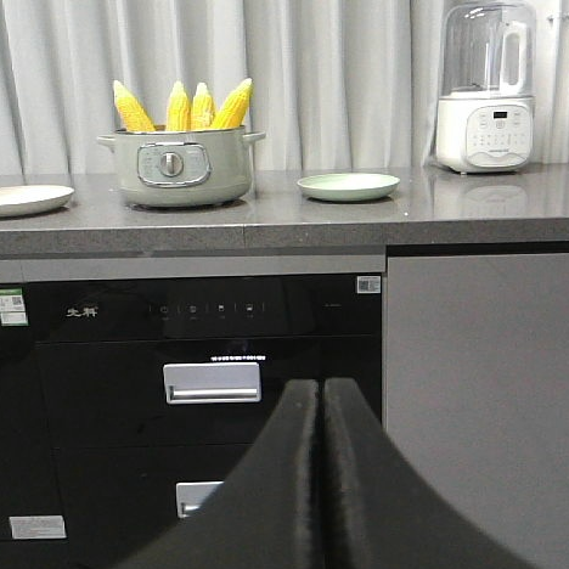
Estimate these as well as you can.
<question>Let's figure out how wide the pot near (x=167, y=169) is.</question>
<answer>around 5.1 inches</answer>
